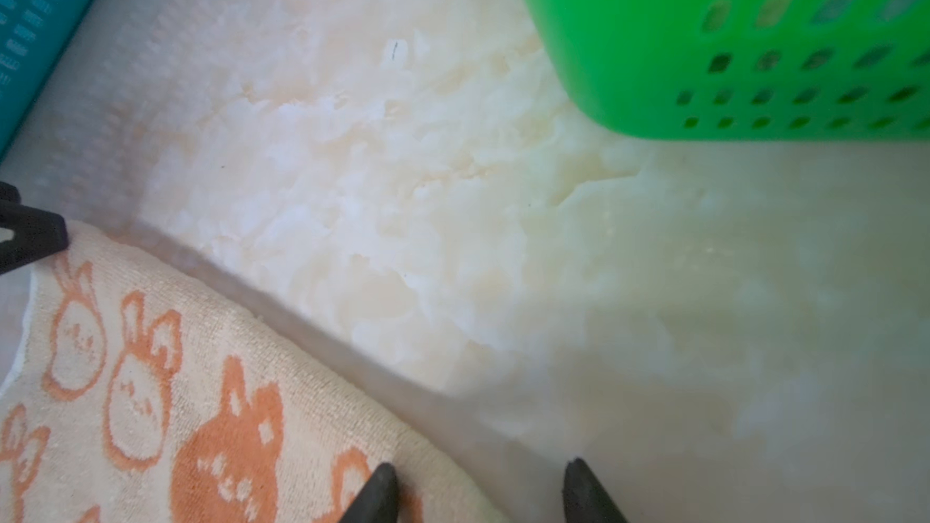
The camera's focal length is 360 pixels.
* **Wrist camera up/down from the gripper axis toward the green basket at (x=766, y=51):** up
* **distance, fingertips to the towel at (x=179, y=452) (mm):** 117
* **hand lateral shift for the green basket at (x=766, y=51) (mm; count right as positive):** +52
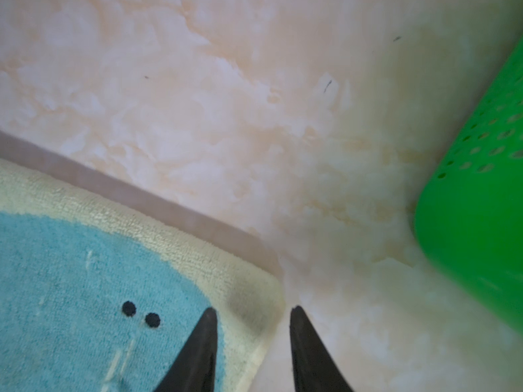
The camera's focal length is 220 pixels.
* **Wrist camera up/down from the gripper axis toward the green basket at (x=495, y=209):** up
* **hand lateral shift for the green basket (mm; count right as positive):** +86
